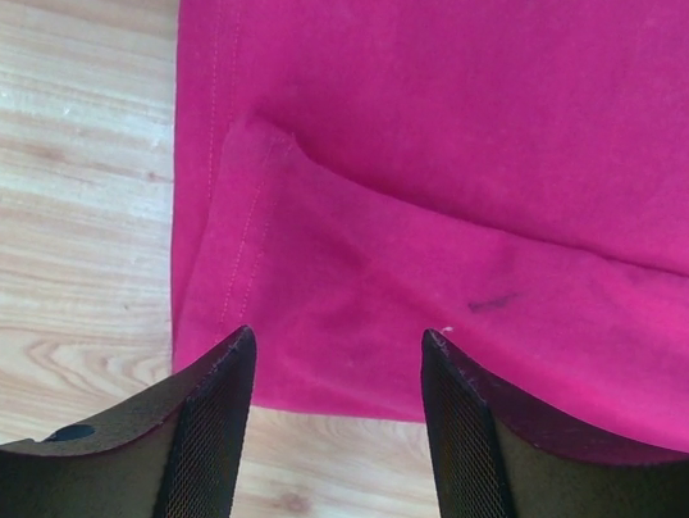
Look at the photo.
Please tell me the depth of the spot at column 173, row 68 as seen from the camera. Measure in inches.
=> Roughly 7.0 inches.
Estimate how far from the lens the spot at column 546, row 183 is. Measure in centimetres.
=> The camera is 19.2 centimetres from the spot at column 546, row 183.
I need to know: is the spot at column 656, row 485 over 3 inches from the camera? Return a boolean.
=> false
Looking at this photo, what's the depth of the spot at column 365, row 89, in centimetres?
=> About 18.1 centimetres from the camera.
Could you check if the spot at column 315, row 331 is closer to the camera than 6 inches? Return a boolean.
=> false
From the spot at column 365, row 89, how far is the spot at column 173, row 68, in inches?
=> Around 2.7 inches, point to point.
